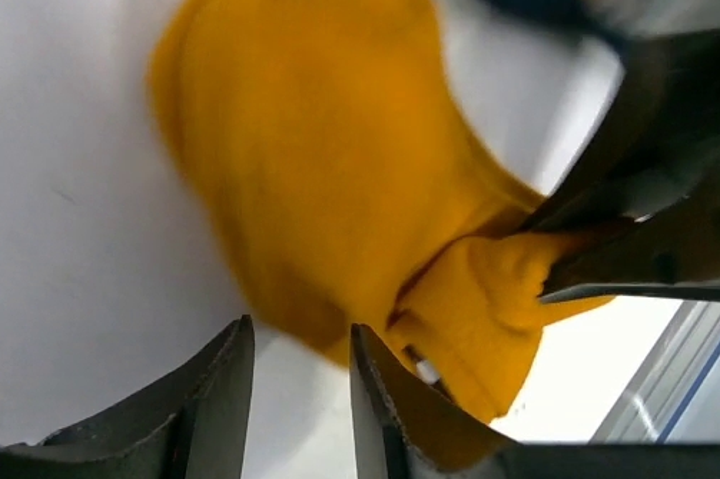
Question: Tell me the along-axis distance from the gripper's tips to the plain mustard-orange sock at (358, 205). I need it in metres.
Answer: 0.030

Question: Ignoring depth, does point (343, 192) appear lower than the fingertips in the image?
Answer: no

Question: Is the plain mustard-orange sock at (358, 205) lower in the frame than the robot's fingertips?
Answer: no

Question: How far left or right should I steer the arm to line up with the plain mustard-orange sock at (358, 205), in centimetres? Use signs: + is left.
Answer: -1.5

